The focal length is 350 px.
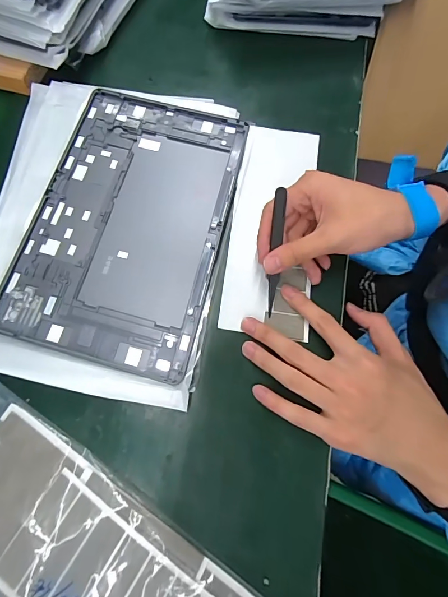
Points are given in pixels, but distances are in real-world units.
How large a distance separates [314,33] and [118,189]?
1.039 ft

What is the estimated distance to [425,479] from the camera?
301 mm

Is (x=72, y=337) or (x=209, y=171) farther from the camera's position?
(x=209, y=171)

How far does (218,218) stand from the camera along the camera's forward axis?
0.31 meters

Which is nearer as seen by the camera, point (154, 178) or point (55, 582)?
point (55, 582)

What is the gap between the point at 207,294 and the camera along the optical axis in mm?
305

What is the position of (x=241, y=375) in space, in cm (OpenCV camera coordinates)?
(1.1, 5.9, 31.8)

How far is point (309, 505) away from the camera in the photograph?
12.04 inches

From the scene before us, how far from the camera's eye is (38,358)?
27.5 cm

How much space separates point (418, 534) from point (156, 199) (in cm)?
44.1

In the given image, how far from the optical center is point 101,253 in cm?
30.0

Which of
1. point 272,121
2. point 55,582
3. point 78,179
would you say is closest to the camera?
point 55,582

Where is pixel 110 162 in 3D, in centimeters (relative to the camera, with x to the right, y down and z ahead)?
(-11.3, -13.6, 31.8)

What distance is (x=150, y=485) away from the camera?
0.30 metres

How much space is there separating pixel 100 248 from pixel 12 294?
0.266ft

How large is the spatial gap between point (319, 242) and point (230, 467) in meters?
0.19

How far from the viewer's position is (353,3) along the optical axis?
0.35 metres

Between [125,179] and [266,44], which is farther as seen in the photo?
[266,44]

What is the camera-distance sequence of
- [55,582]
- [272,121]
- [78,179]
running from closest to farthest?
[55,582]
[78,179]
[272,121]

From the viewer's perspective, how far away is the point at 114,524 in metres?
0.28

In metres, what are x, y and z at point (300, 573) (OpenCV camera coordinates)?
(0.051, 0.190, 0.299)

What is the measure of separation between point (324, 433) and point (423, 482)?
0.08 meters

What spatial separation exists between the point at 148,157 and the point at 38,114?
129 millimetres
